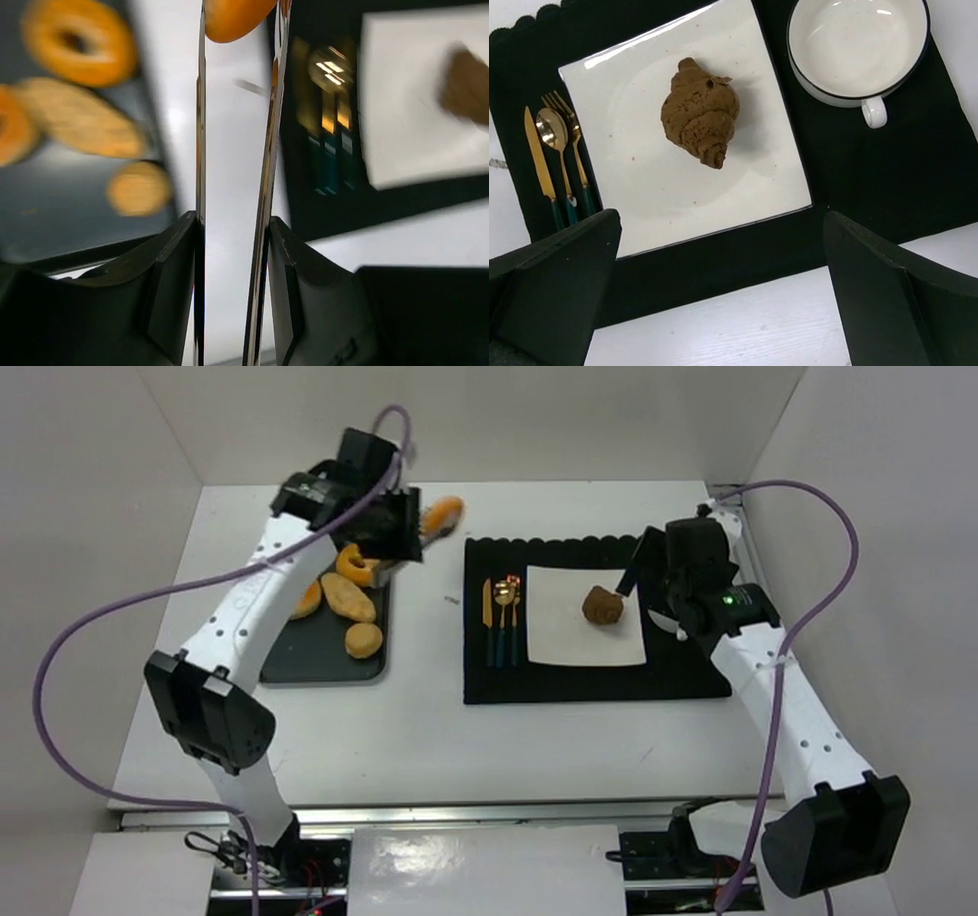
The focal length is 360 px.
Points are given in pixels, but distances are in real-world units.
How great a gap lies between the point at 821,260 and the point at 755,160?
111 mm

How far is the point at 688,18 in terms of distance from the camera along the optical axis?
0.340 metres

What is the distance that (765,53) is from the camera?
12.76 inches

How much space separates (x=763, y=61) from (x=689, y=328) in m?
0.282

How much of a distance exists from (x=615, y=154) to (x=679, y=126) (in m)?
0.109

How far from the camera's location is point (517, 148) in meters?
0.414

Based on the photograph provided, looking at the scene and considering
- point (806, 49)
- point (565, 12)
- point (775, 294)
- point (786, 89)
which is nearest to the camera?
point (806, 49)

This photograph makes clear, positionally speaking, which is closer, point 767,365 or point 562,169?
point 767,365

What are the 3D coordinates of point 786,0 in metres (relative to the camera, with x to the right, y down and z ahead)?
(0.049, -0.171, 0.327)

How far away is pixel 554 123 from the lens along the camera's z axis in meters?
0.383

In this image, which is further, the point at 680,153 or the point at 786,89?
the point at 680,153

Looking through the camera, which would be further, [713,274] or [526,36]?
[526,36]

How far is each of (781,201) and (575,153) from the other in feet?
0.766

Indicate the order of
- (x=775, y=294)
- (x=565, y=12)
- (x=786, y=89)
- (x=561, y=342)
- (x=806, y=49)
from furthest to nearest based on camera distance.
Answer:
(x=565, y=12) > (x=775, y=294) > (x=786, y=89) > (x=806, y=49) > (x=561, y=342)

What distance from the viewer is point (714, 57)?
1.113 feet

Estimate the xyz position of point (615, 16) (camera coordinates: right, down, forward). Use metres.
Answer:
(-0.125, -0.178, 0.371)

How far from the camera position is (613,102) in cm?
36.8

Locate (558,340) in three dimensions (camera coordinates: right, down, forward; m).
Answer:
(-0.050, 0.045, 0.103)

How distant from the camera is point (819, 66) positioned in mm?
315

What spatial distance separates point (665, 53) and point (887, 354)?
0.332 metres

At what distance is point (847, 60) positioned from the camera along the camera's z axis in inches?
12.30

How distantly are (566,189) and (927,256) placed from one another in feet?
1.227

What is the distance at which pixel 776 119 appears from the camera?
1.072 ft
